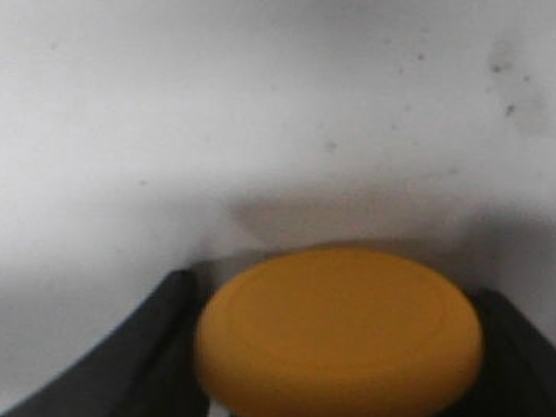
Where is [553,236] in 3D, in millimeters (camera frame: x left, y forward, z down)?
(-42, 115, 4)

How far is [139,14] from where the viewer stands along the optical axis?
0.354 ft

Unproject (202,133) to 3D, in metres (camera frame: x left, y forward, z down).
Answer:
(0.011, 0.113, -0.011)

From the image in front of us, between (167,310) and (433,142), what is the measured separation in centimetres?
4.5

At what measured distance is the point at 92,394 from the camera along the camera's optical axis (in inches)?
3.39

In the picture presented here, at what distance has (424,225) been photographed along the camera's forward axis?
4.54 inches

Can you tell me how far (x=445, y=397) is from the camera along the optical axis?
0.311 ft

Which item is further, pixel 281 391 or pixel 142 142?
pixel 142 142

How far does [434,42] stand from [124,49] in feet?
0.144

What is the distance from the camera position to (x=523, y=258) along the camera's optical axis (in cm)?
11.6

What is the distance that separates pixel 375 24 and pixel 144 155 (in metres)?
0.039

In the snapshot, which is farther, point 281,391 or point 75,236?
point 75,236

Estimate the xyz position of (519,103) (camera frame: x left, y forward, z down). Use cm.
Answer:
(-3.5, 10.8, -1.5)

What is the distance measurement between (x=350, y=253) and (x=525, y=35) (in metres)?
0.040

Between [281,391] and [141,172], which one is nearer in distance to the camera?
[281,391]

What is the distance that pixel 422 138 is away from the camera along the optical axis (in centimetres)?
11.1

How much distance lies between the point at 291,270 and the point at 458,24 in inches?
1.67

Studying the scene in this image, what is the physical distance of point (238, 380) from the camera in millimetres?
96

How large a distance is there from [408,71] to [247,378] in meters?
0.048

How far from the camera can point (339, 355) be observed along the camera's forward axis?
0.312 feet

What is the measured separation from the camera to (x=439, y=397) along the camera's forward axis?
3.71 inches
